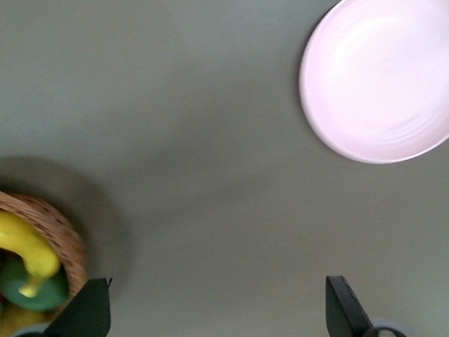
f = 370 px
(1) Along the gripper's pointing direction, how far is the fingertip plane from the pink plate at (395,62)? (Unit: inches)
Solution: 10.2 in
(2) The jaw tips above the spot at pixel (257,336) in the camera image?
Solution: Yes
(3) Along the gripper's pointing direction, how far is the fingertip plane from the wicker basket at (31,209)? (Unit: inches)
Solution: 9.4 in
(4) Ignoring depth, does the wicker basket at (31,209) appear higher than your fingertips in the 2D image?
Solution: Yes
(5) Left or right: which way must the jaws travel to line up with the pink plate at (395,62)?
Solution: Right
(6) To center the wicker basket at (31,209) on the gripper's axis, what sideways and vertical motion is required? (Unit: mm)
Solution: 219 mm to the left; 34 mm down
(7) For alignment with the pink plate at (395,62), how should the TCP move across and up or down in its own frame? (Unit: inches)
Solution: 7.2 in to the right; 5.0 in up
